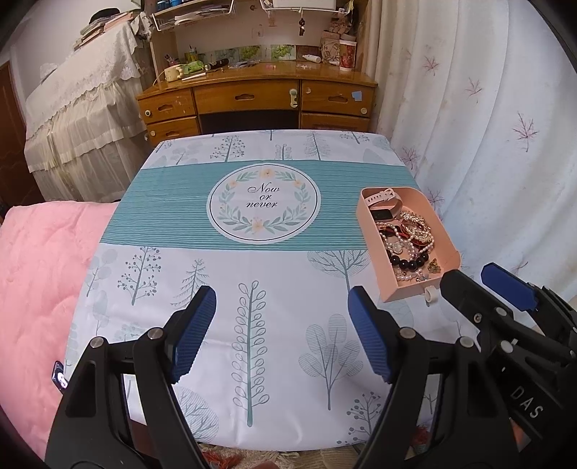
Relative to the camera, the worktop at column 151, row 317 sits at a depth of 26 centimeters.
Relative to the camera, the spot at pixel column 247, row 386 sits at a depth of 21 centimeters.
Relative to the camera, the spot at pixel column 241, row 157 sits at a depth of 49 centimeters.
Relative to the camera, the spot at pixel column 386, row 279 sits at a depth of 26 centimeters.
Relative to the camera, the spot at pixel column 434, row 283 sits at a depth of 25 centimeters.
